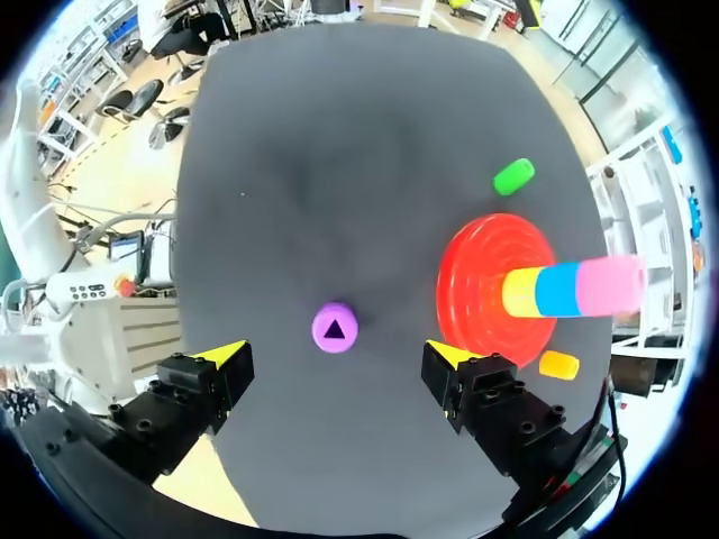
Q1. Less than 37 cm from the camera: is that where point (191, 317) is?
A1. yes

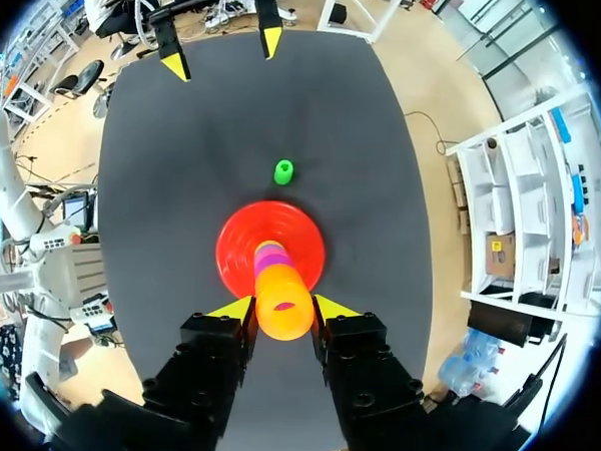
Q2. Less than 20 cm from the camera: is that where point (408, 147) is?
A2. no

